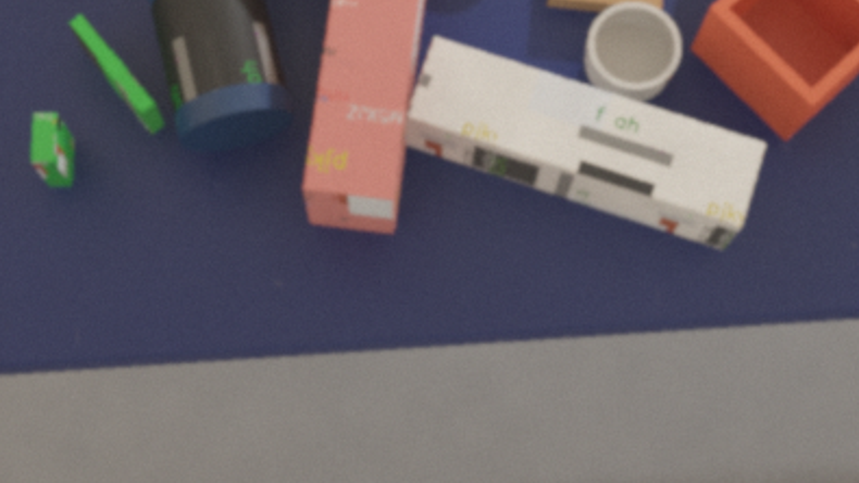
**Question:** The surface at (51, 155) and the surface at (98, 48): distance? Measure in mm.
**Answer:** 68 mm

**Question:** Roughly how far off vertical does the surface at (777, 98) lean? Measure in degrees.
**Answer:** 0 degrees

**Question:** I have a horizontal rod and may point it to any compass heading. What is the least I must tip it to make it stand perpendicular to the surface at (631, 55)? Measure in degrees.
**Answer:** 90 degrees

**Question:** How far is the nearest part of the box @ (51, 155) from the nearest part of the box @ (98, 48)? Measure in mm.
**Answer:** 36 mm

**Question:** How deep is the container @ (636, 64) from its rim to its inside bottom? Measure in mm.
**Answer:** 25 mm

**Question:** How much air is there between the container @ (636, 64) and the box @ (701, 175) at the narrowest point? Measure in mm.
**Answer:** 14 mm

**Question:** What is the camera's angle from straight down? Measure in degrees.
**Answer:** 13 degrees

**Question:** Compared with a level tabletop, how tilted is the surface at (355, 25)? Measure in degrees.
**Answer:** 0 degrees

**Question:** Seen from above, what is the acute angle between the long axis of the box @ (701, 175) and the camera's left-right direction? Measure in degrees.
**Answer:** 19 degrees

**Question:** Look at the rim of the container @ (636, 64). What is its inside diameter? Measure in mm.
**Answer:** 45 mm

